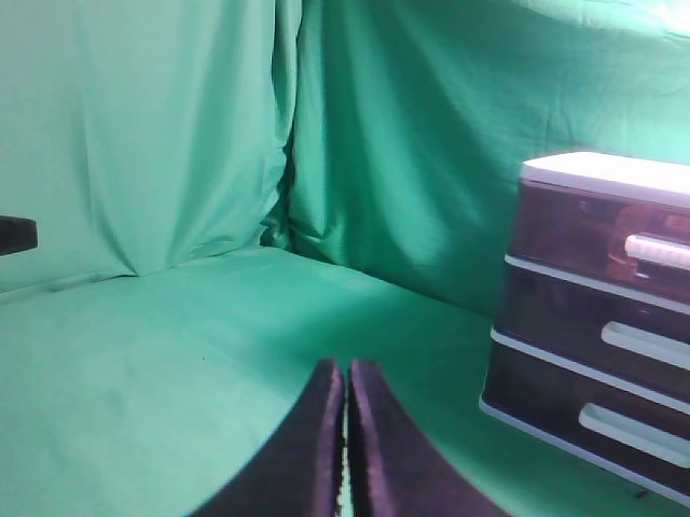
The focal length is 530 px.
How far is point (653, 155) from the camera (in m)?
0.663
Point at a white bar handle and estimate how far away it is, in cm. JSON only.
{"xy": [660, 444], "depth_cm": 47.1}
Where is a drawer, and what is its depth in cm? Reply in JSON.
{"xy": [623, 333], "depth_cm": 49.0}
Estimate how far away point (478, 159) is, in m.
0.813
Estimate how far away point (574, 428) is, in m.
0.551
